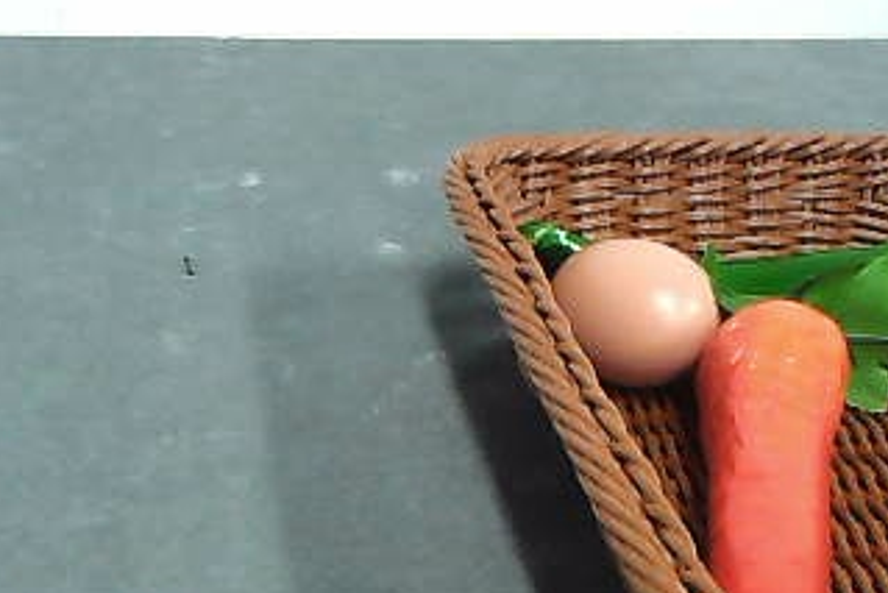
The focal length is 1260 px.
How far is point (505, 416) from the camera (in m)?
0.39
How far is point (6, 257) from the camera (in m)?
0.46
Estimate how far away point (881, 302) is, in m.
0.37
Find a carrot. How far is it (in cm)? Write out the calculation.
Position in the image: (772, 374)
Edge pixels: (707, 496), (827, 507)
Size in the image = √((827 - 707)² + (507 - 496)²) = 121 px
Real size ≈ 2.8 cm
Depth = focal length × real size / size in the image = 1260 × 2.8 / 121 = 29.2 cm
